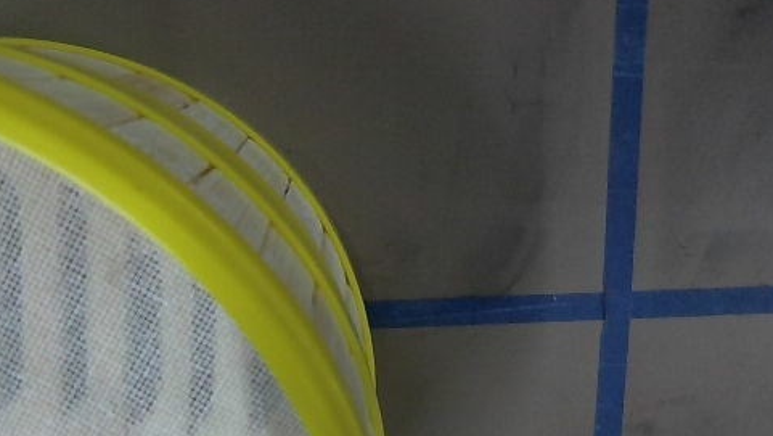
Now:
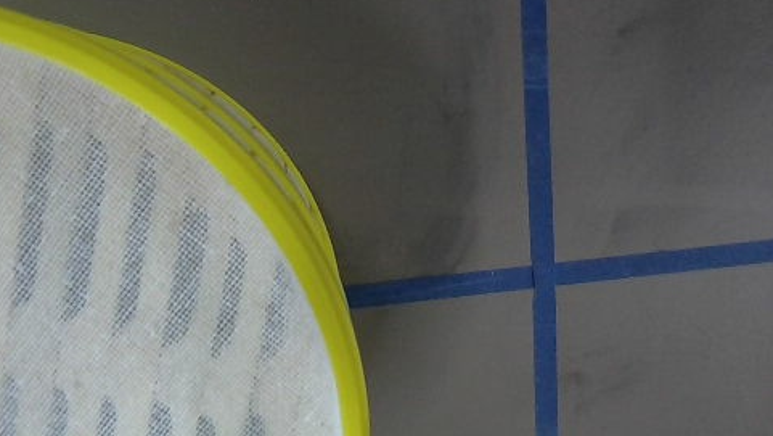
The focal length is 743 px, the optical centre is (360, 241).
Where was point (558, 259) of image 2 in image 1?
[636, 287]
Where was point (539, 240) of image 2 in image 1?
[615, 262]
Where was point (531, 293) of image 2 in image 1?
[599, 325]
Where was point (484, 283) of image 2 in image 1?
[544, 310]
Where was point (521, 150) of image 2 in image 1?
[603, 151]
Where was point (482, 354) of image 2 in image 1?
[535, 393]
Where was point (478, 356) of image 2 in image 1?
[529, 395]
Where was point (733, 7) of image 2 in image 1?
out of view
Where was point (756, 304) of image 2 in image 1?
out of view
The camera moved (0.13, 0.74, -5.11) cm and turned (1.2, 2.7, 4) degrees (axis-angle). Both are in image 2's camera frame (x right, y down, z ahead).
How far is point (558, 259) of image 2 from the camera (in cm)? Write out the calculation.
Match in image 1: (636, 287)
Lens distortion: small
Without the rotation = (636, 287) rotated by (-1.2, -2.7, -4) degrees = (600, 284)
Parallax in x = 600 - 558 = 42 px
Pixels from centre = 600 - 360 = 240 px
Depth = (focal length * move right - pixels from centre * move ahead) / parallax = (743 * 0.13 - 240 * (-5.11)) / 42 = (96.59 - (-1226.4)) / 42 = 1322.99 / 42 = 31.5 cm
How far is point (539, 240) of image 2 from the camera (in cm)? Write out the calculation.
Match in image 1: (615, 262)
Lens distortion: small
Without the rotation = (615, 262) rotated by (-1.2, -2.7, -4) degrees = (578, 261)
Parallax in x = 578 - 539 = 39 px
Pixels from centre = 578 - 360 = 218 px
Depth = (focal length * move right - pixels from centre * move ahead) / parallax = (743 * 0.13 - 218 * (-5.11)) / 39 = (96.59 - (-1113.98)) / 39 = 1210.57 / 39 = 31.0 cm
